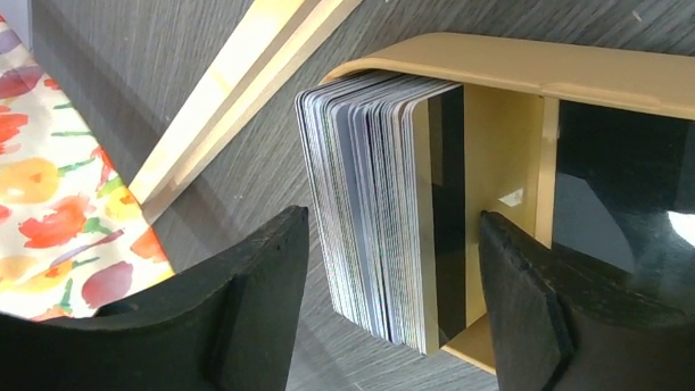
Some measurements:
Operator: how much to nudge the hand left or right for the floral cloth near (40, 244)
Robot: 7.7 inches left
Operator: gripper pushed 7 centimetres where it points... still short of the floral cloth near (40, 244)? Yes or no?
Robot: no
